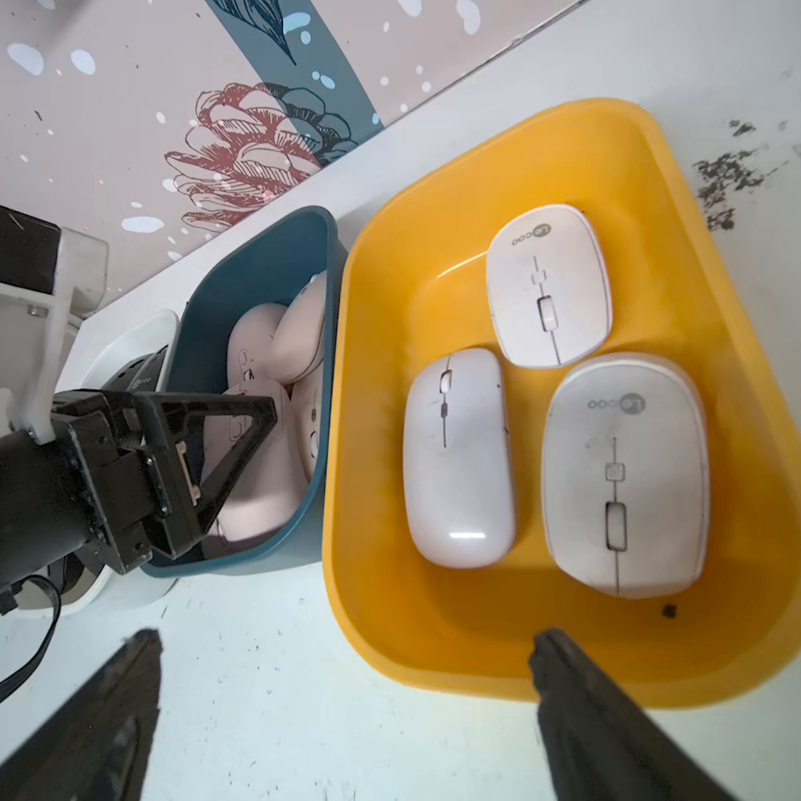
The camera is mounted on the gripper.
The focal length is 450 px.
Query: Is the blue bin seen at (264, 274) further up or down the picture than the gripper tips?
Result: up
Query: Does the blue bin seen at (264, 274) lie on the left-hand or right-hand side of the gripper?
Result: left
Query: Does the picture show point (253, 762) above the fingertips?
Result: no
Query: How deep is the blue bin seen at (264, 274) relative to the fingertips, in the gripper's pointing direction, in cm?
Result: 32.2
